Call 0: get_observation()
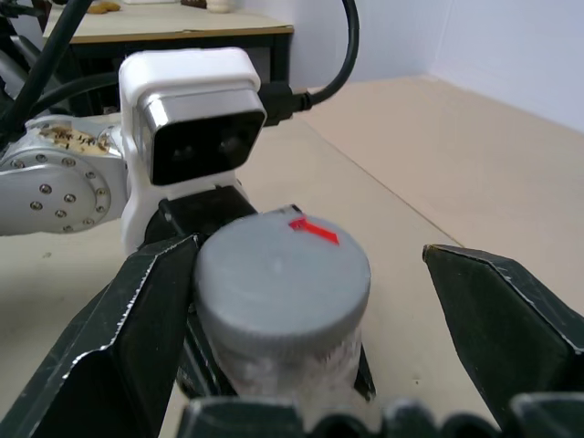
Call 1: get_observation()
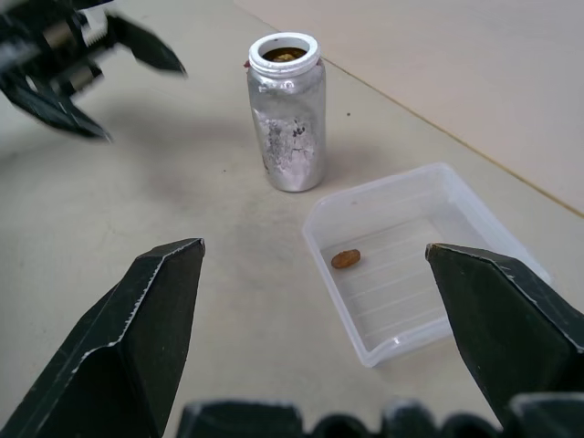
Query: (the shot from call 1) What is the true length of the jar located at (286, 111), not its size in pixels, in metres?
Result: 0.111m
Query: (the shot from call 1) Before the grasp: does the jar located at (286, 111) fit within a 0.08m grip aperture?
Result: yes
